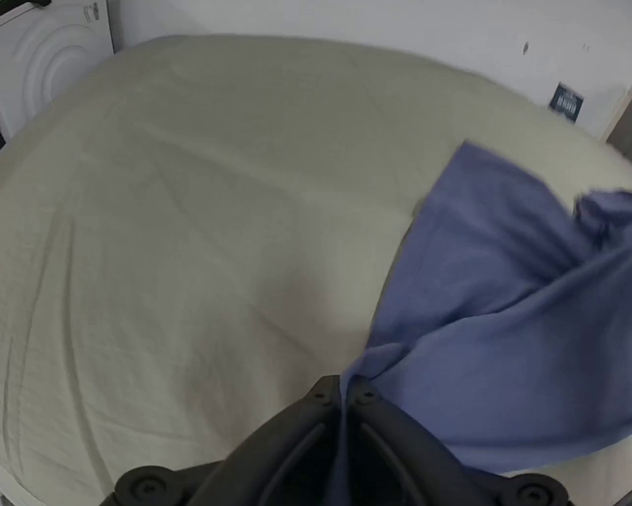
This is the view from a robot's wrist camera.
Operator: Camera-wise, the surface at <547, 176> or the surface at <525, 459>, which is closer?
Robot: The nearer one is the surface at <525, 459>.
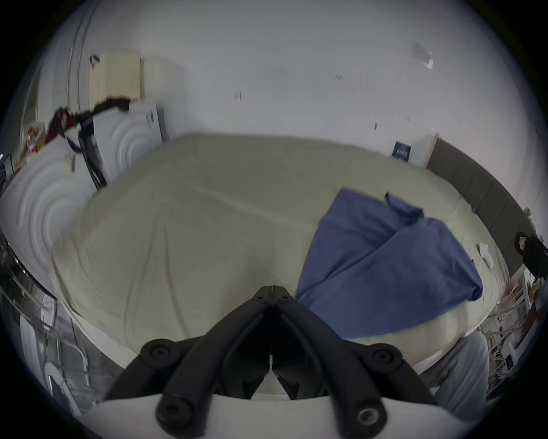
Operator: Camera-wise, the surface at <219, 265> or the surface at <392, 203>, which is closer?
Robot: The nearer one is the surface at <219, 265>.
